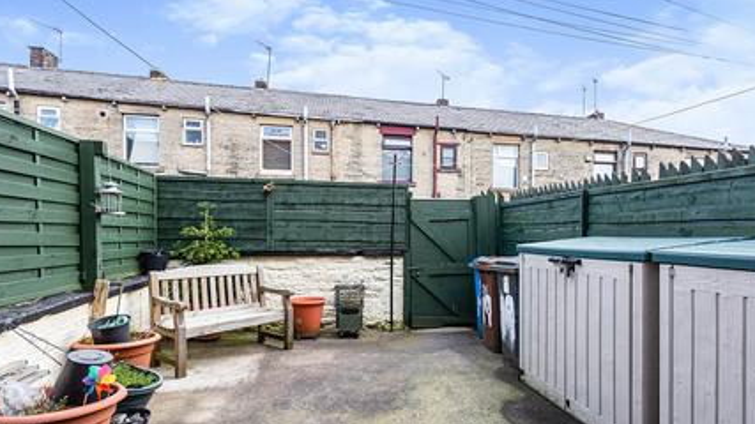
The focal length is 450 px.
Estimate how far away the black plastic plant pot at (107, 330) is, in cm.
376.2
